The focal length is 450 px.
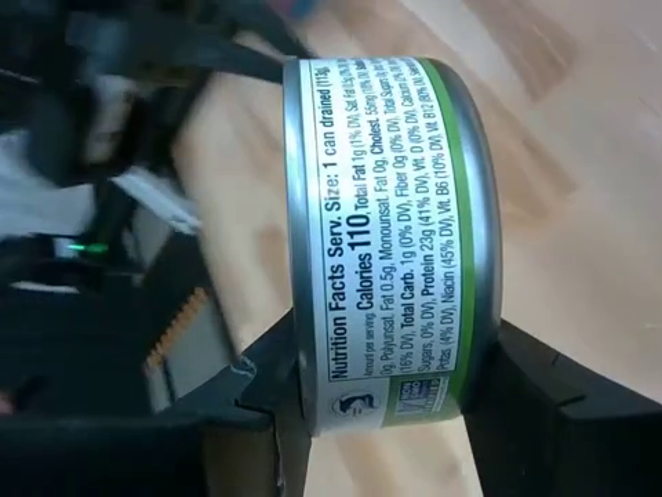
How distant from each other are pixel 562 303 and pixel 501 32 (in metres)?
0.15

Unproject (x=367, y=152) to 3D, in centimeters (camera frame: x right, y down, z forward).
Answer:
(0.6, -1.5, 7.1)

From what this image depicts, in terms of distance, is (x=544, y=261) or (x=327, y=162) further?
(x=544, y=261)

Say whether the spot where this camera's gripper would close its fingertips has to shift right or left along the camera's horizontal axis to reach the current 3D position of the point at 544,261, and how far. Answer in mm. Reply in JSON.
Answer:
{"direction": "right", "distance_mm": 87}

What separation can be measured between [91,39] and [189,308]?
30.7 cm

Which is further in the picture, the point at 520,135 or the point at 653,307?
the point at 520,135

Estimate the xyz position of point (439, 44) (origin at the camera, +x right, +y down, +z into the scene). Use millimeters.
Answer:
(65, -123, 268)

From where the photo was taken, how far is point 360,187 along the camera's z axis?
0.07 meters

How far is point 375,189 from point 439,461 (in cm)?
21.6

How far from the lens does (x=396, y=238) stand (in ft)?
0.23

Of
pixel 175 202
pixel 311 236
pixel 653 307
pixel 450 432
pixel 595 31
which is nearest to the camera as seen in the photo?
pixel 311 236

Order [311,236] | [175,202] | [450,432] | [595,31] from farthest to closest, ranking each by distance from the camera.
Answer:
[175,202]
[450,432]
[595,31]
[311,236]

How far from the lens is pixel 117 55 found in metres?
0.17

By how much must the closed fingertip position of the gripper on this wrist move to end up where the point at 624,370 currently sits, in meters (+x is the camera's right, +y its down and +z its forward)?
(0.109, 0.033, 0.075)

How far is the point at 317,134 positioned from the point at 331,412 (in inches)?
1.85

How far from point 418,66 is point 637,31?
0.575ft

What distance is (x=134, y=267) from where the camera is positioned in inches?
21.77

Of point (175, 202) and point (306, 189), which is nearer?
point (306, 189)

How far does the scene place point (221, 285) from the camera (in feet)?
1.34

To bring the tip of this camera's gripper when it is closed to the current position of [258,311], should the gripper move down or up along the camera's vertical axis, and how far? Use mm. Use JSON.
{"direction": "down", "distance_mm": 32}

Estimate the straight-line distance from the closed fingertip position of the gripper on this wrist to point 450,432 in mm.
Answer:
158

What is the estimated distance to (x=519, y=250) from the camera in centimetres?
22.1

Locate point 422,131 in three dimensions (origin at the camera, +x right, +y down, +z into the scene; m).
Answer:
(0.015, -0.019, 0.073)

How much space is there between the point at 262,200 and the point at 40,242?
38.4cm

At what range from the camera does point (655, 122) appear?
18.4 centimetres

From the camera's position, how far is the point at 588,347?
7.64 inches

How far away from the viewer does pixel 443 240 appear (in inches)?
2.76
